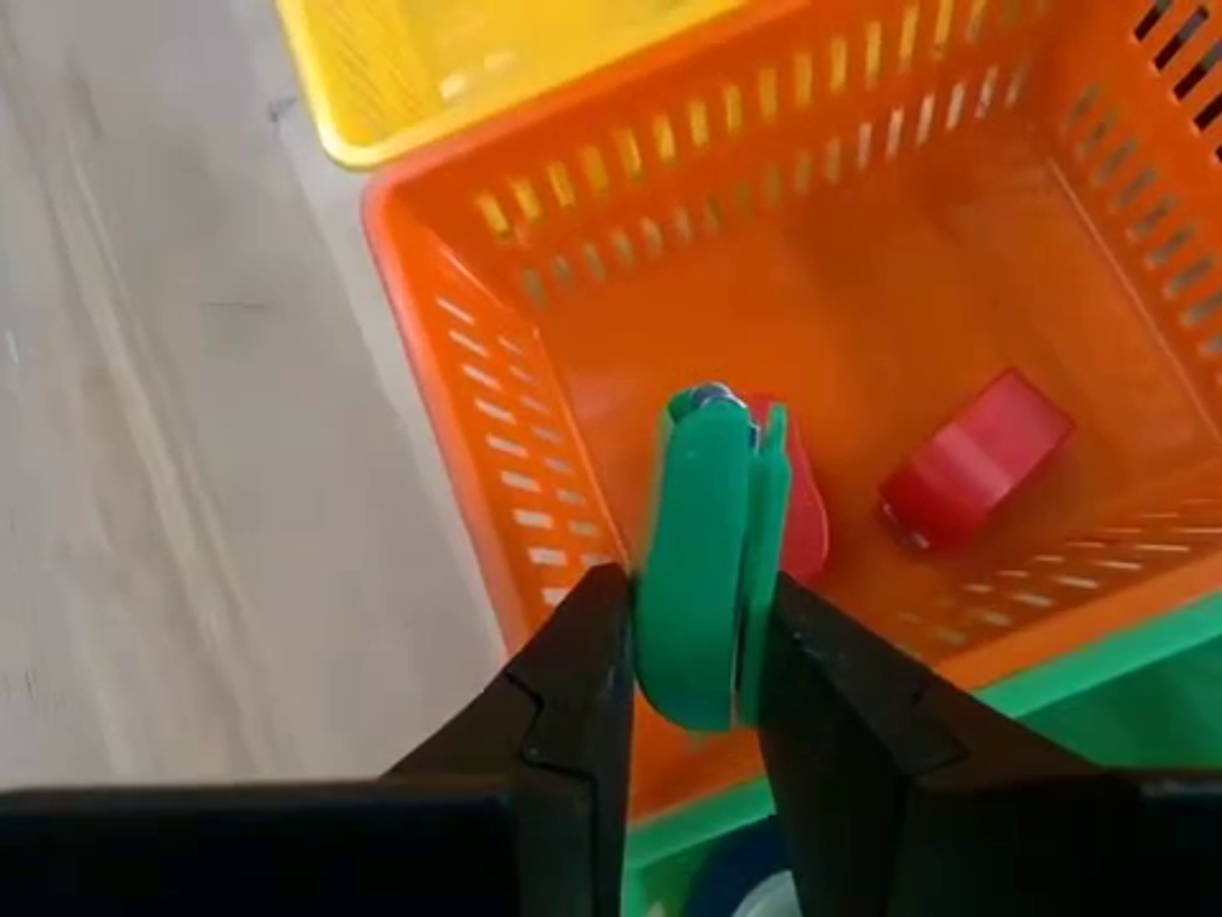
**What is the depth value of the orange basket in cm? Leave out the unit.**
17.3

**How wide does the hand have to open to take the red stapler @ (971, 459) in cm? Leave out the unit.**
1.7

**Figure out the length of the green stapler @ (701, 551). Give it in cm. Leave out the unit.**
3.7

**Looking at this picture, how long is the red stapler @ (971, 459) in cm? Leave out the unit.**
3.5

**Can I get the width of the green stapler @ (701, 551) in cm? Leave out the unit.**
1.5

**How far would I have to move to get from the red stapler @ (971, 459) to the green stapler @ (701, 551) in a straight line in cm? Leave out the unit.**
8.5

